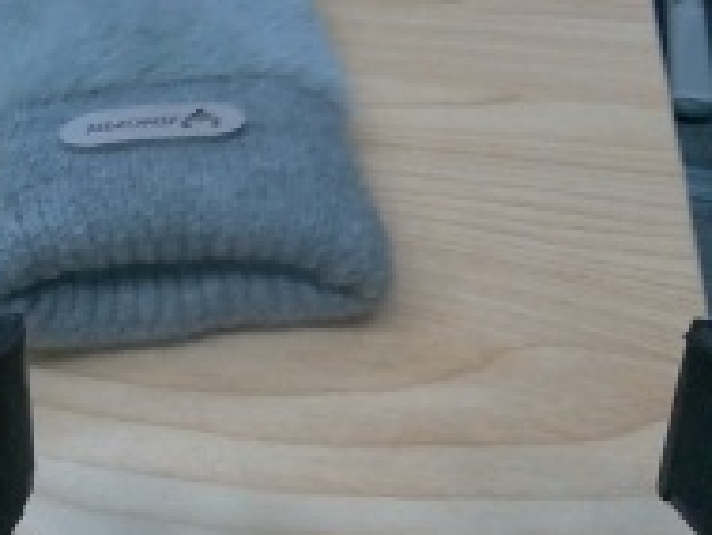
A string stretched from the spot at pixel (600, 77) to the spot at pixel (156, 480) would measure one hundred eighty-two millimetres.
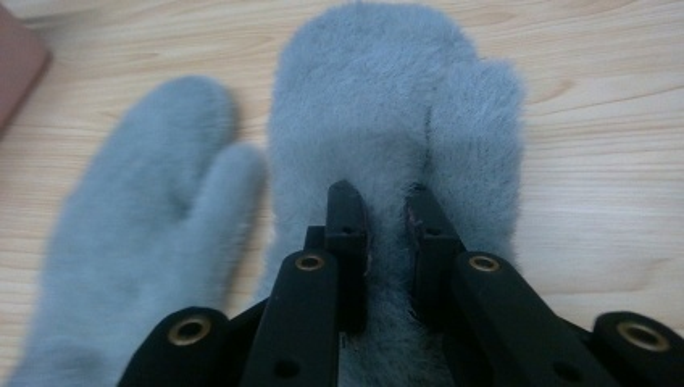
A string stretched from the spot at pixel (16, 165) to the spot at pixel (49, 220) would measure sixty-eight millimetres.
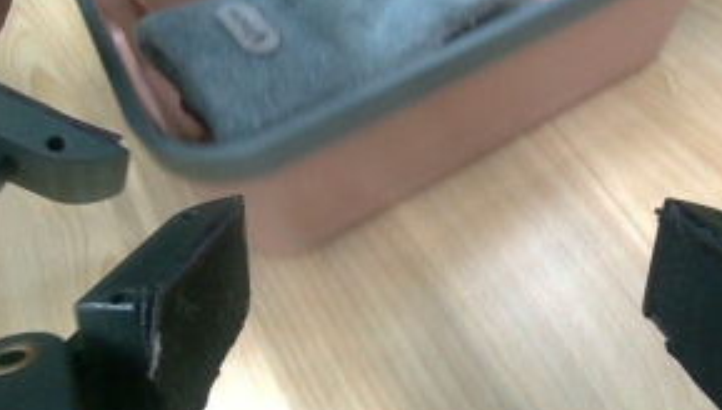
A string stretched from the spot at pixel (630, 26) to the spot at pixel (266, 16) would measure one hundred fifty-eight millimetres.
